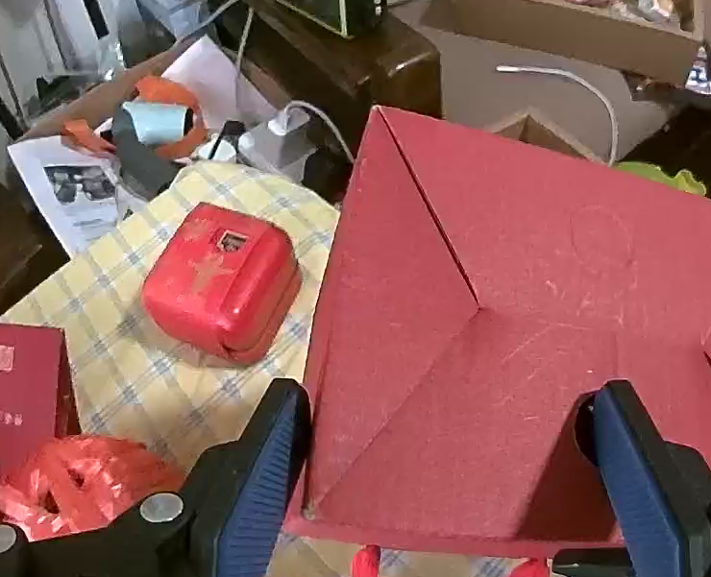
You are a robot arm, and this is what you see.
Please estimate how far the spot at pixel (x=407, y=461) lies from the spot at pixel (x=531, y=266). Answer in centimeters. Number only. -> 5
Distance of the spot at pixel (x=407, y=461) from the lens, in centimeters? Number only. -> 10
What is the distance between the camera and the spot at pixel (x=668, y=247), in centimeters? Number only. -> 13
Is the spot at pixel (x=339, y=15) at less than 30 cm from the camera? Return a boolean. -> False
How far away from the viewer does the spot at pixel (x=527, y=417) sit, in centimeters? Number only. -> 11
